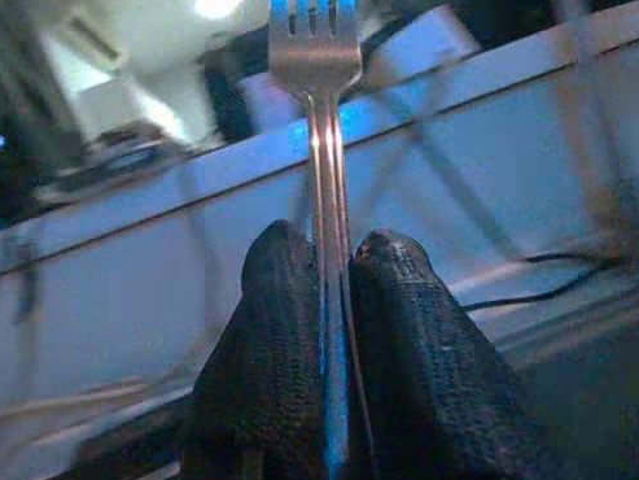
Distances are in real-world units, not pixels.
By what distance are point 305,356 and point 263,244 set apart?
0.096ft

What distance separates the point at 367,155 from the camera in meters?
0.47

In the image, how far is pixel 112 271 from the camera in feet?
1.51

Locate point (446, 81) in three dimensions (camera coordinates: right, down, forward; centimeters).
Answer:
(10.8, -13.6, 45.2)

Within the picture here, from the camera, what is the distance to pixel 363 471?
0.07 meters

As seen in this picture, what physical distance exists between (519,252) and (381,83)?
0.671 ft

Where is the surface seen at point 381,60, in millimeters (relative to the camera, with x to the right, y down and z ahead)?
(53, -154, 450)

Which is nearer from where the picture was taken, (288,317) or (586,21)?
(288,317)

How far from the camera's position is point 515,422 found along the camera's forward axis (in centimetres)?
5.9

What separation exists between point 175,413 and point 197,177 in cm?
20.4

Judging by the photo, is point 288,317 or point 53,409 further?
point 53,409

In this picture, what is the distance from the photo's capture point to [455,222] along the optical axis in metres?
0.50

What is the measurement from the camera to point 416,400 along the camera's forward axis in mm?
61

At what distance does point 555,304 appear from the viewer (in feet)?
1.56

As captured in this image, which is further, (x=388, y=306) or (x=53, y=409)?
(x=53, y=409)

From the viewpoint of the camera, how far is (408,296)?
0.237ft

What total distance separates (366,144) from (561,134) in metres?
0.18

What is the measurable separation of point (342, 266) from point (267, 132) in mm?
375

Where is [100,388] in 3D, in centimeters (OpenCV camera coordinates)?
(-20.6, 14.0, 49.0)

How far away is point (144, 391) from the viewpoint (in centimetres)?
49.4

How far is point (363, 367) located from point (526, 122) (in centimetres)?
45.6
